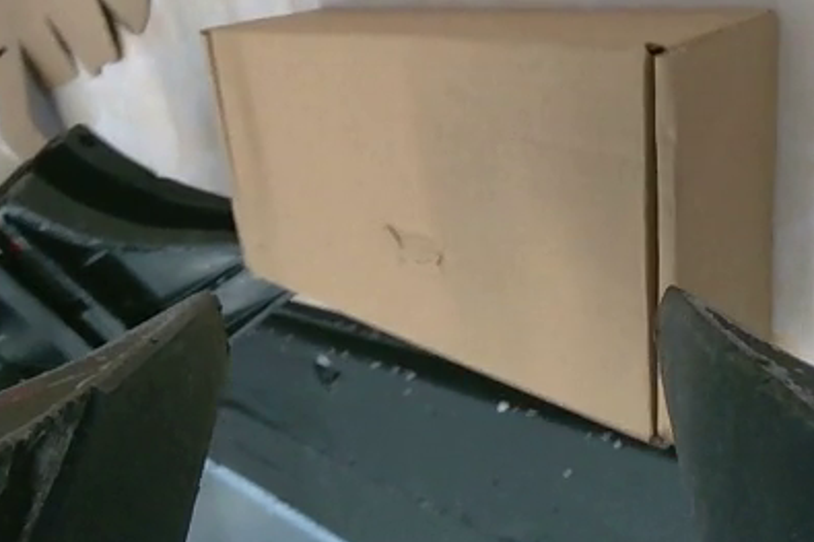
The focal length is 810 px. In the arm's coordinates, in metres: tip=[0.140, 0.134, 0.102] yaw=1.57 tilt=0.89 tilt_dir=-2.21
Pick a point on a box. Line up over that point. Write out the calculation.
Box: pixel (493, 184)
Spot straight below the gripper: (587, 233)
Error right in the picture ≈ -0.029 m
Error up in the picture ≈ 0.004 m
Picture right, in the arm's axes = (cos(yaw), sin(yaw)) = (cos(1.57), sin(1.57)) = (0.001, 1.000)
Picture up, in the arm's axes = (-sin(yaw), cos(yaw)) = (-1.000, 0.001)
Move = error right × picture right + error up × picture up = -0.029 × (0.001, 1.000) + 0.004 × (-1.000, 0.001) = (-0.004, -0.029) m
Target = tip + move = (0.140, 0.134) + (-0.004, -0.029) = (0.136, 0.105) m
Distance to move = √((-0.004)² + (-0.029)²) = 0.029 m
Already lined up (within 0.02 m)? 0.029 ≥ 0.02, so no
